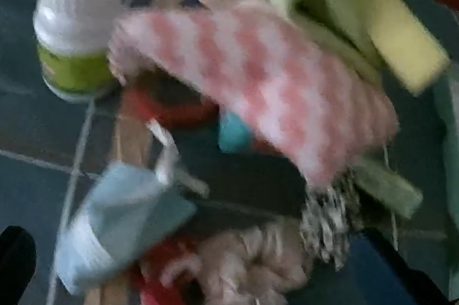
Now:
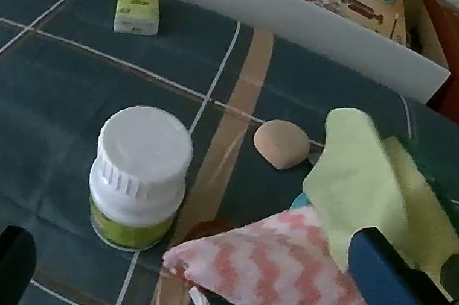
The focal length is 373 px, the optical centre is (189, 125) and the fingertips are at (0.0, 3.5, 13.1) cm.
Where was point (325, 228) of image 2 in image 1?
out of view
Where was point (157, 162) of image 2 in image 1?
out of view
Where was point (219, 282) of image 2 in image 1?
[158, 44]
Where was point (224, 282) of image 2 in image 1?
[163, 43]
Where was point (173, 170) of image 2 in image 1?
out of view
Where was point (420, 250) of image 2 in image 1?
out of view
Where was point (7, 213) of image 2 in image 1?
out of view
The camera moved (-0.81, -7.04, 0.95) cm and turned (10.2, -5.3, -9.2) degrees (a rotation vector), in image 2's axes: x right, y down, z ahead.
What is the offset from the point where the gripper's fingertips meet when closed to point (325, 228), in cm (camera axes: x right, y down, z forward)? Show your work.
Match in image 1: out of view, so can't triangulate
Depth: about 15.2 cm
Right of the camera: about 6.0 cm
Down from the camera: about 4.6 cm
Offset = (right, down, depth) - fingertips = (6.0, 4.6, 15.2) - (0.0, 3.5, 13.1) = (6.0, 1.1, 2.1) cm
Is that point where the fingertips would close? no
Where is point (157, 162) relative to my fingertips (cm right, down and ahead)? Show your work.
Match in image 1: out of view, so can't triangulate
Depth: about 18.8 cm
Right of the camera = (x - centre x) * depth / focal length = (157 - 189) * 18.8 / 373 = -1.6 cm
Down from the camera = (y - centre y) * depth / focal length = (162 - 125) * 18.8 / 373 = 1.9 cm
Offset = (right, down, depth) - fingertips = (-1.6, 1.9, 18.8) - (0.0, 3.5, 13.1) = (-1.6, -1.6, 5.7) cm
Is that point where the fingertips would close? no
